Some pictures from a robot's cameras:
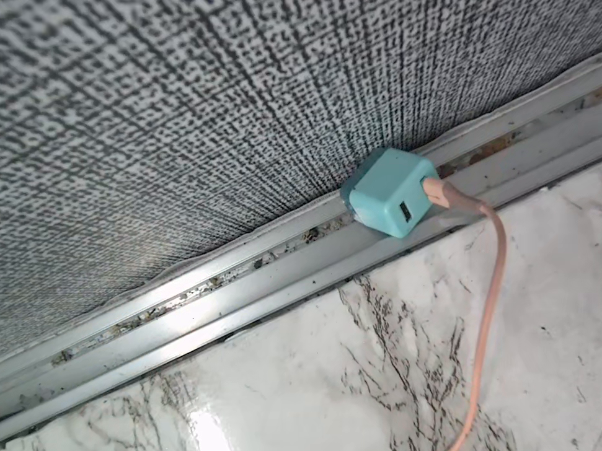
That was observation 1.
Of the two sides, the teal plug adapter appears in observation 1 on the right.
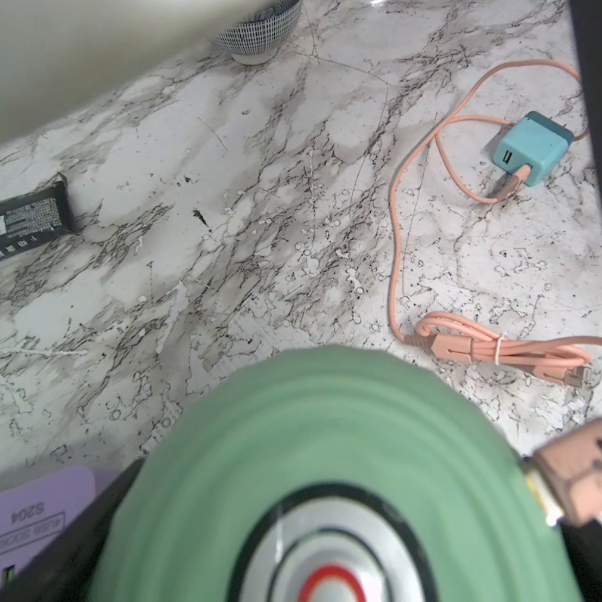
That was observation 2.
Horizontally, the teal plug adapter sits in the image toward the right.
